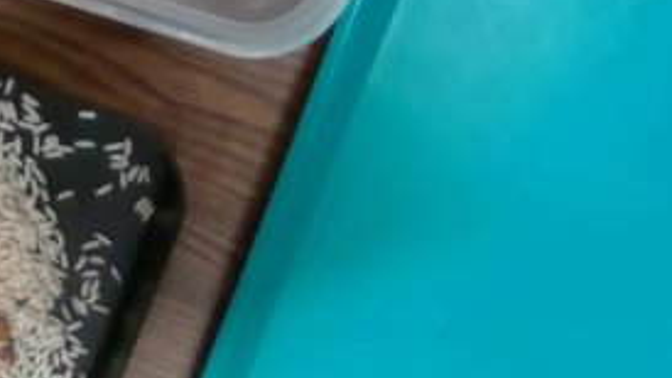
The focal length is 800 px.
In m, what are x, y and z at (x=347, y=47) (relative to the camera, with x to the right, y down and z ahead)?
(0.002, -0.045, 0.257)

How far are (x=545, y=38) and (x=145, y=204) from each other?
0.456 feet

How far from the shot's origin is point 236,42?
236 millimetres

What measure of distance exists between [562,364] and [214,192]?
0.438ft

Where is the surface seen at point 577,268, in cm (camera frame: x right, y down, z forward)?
(7.8, 2.6, 28.5)

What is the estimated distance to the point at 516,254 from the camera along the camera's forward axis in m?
0.28

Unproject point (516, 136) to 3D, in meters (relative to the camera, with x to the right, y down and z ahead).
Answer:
(0.056, -0.017, 0.272)

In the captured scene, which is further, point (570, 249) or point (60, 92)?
point (570, 249)

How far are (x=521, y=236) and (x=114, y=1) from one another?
153mm

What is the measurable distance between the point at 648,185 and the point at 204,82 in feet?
0.48

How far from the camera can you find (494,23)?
263mm

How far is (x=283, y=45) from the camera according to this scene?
0.23 metres

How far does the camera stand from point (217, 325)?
0.919 ft

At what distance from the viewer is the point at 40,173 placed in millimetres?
256

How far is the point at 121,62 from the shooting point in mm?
254

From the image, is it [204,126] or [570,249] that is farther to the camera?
[570,249]

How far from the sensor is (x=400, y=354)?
0.29 meters

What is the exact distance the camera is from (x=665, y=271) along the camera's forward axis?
0.29m

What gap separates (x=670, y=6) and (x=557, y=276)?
92mm

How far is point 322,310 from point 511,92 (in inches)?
3.74
